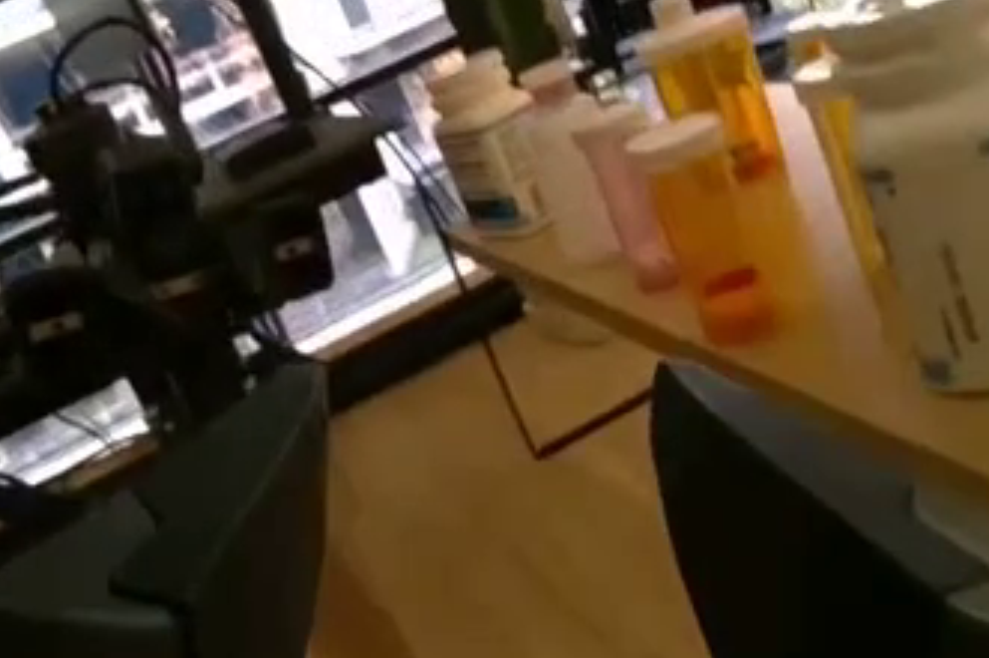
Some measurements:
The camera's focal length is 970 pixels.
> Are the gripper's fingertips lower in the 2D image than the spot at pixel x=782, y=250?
Yes
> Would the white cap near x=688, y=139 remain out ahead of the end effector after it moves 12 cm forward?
Yes
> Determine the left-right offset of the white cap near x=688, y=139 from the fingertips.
Right: 6.3 cm
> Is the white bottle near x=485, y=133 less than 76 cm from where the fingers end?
Yes
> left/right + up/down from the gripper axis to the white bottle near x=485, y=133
Right: 2.3 cm, then down: 5.6 cm
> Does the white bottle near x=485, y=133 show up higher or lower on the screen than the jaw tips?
Higher
